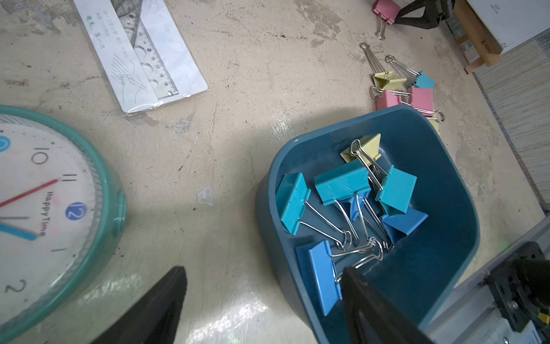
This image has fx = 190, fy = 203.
How far are the fingers' ends from the teal-rimmed clock at (45, 208)?
(A) 5.0 in (B) 7.3 in
-> A
Could you say whether the dark teal storage box at (440, 208) or the packaged ruler at (139, 54) is closer to the end effector tips?
(A) the packaged ruler (B) the dark teal storage box
-> A
